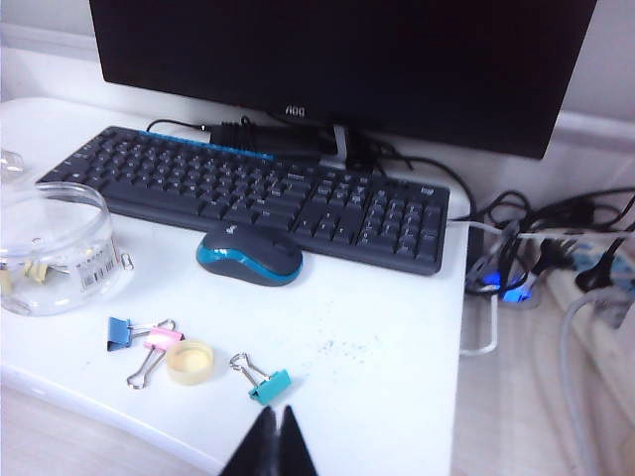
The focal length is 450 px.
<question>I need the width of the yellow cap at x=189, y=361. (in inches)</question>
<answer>1.3 in</answer>
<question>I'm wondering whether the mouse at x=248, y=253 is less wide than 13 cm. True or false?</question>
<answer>true</answer>
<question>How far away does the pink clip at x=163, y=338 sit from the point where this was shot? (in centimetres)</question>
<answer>33.7 cm</answer>
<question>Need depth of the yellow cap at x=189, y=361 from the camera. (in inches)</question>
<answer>12.8 in</answer>
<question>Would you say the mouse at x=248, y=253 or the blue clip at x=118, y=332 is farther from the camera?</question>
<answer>the mouse</answer>
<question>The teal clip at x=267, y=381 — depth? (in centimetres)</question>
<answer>30.4 cm</answer>
